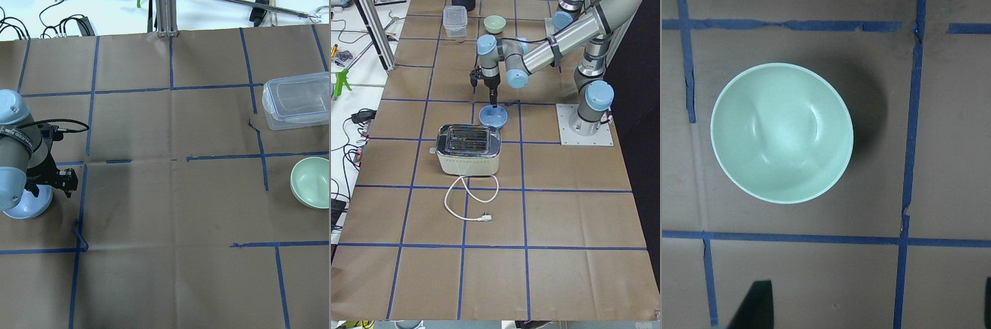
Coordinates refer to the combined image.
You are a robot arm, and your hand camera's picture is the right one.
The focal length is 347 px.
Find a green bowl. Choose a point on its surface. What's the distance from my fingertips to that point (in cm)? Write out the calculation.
Where the fingertips would meet: pixel (877, 289), depth ≈ 16.0 cm
Green bowl: pixel (781, 131), depth ≈ 37.9 cm
Forward = object depth - fingertip depth = 37.9 - 16.0 = 21.9 cm
Right of the fingertips ≈ -9.0 cm
Down from the fingertips ≈ -9.0 cm
Distance = √(forward² + right² + down²) = √(21.9² + (-9.0)² + (-9.0)²) = 25.3 cm
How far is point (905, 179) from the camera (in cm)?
39.4
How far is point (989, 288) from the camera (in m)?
0.141
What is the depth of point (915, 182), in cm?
39.4
